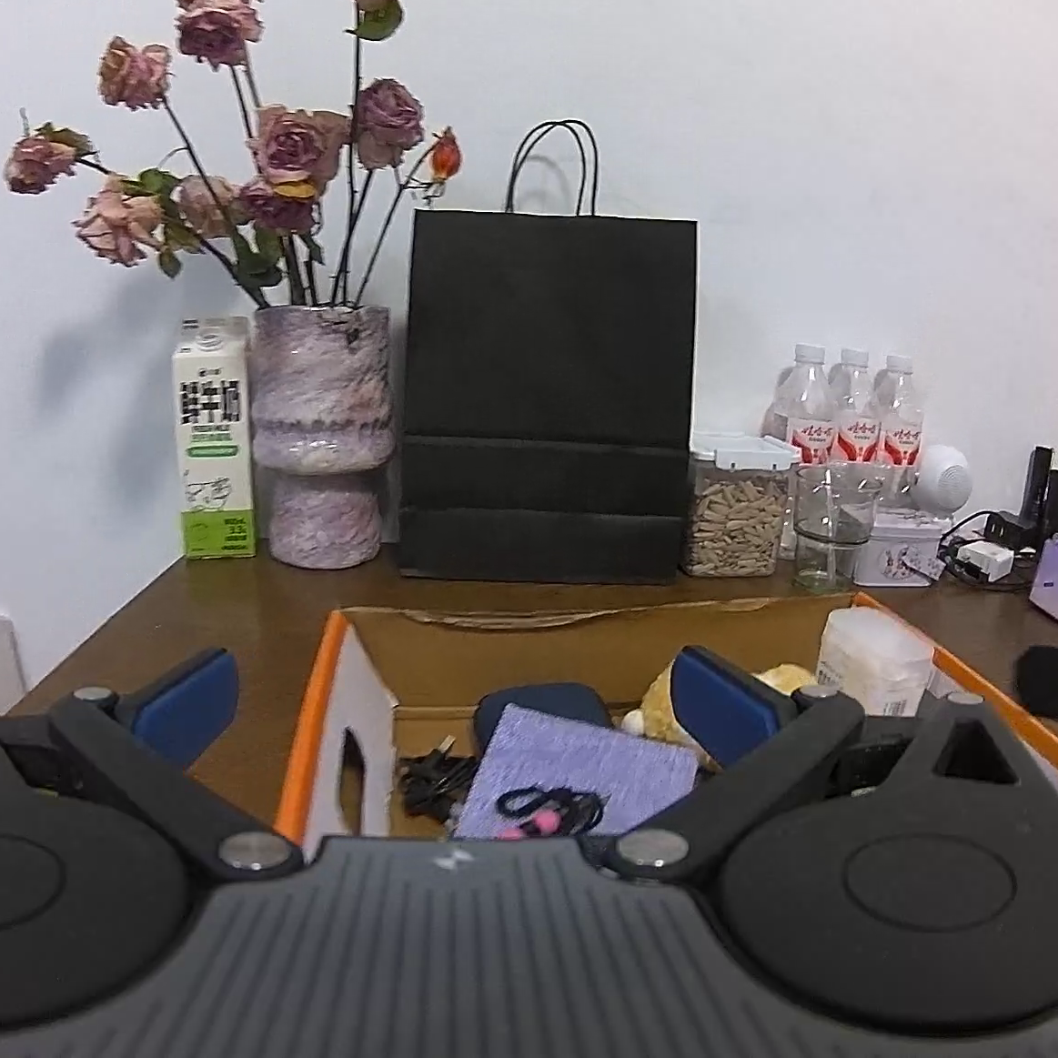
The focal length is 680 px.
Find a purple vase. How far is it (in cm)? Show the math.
Pixel: (317, 361)
Endpoints: (317, 308), (329, 569)
Size in the image = √((329 - 317)² + (569 - 308)²) = 261 px
Real size ≈ 24.3 cm
Distance = focal length · real size / size in the image = 680 · 24.3 / 261 = 63.3 cm
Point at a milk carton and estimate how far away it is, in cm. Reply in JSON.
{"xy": [211, 369], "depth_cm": 61.6}
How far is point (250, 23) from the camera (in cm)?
40.1
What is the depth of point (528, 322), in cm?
58.1
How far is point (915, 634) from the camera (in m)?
0.302
